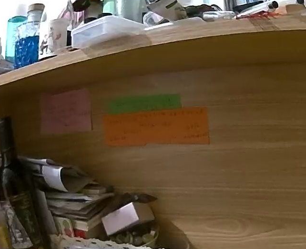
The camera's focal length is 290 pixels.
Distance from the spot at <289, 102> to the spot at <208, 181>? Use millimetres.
197 millimetres
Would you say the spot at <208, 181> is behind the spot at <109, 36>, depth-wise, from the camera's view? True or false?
true
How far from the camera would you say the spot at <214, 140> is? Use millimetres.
495 millimetres
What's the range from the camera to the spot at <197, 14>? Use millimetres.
296 millimetres
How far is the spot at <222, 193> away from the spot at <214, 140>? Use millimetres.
95 millimetres
